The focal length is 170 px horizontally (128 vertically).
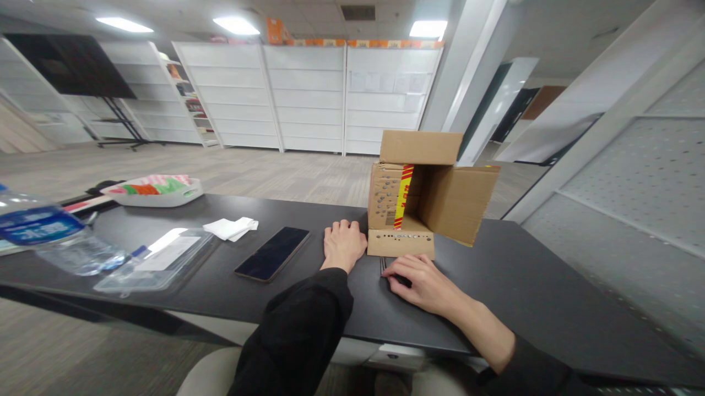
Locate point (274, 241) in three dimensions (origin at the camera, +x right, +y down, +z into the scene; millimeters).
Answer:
(-183, 127, 407)

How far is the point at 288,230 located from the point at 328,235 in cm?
11.5

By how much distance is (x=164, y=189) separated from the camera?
50.1cm

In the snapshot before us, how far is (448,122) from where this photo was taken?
8.345 ft

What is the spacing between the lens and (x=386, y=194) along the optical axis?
1.231 feet

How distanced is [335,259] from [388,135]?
325 mm

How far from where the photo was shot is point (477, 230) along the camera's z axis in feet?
1.071

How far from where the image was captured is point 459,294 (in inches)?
10.31

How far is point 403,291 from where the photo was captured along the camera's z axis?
28.7cm

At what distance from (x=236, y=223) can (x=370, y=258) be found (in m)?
0.356

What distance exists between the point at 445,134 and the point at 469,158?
3.515 metres

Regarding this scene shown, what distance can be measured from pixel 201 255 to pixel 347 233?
0.321 metres

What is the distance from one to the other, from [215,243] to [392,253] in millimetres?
412

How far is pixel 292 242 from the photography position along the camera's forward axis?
0.401 meters

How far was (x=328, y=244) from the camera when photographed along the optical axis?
0.377m

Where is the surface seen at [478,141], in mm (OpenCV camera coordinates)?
(2208, -1370, 3025)

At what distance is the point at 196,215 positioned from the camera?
0.546m

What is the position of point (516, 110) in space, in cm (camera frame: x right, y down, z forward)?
(536.0, -393.5, 566.1)
